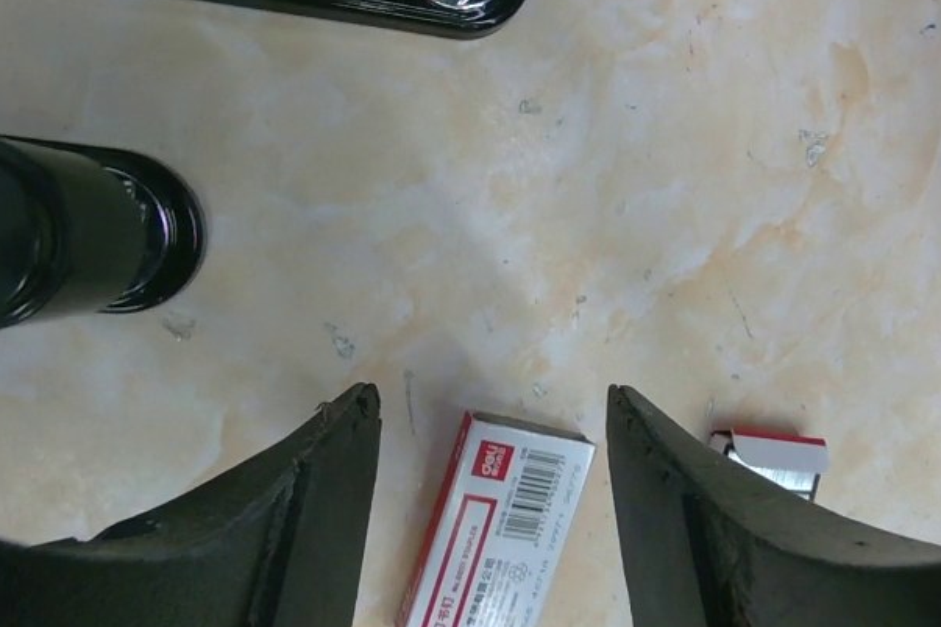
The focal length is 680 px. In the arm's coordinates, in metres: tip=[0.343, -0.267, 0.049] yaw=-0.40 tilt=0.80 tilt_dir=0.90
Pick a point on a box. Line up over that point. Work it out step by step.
Box: at (515, 479)
Spot straight below the gripper: (456, 373)
Error right in the image ≈ 0.014 m
Error up in the image ≈ -0.029 m
Image right, in the arm's axes = (cos(yaw), sin(yaw)) = (cos(-0.40), sin(-0.40)) = (0.921, -0.389)
Image up, in the arm's axes = (-sin(yaw), cos(yaw)) = (0.389, 0.921)
Move = error right * image right + error up * image up = 0.014 * (0.921, -0.389) + (-0.029) * (0.389, 0.921) = (0.002, -0.032) m
New position = tip + move = (0.343, -0.267) + (0.002, -0.032) = (0.345, -0.299) m
Distance to move = sqrt(0.002^2 + (-0.032)^2) = 0.032 m
Lined up before the move (within 0.02 m)? 0.032 >= 0.02, so no
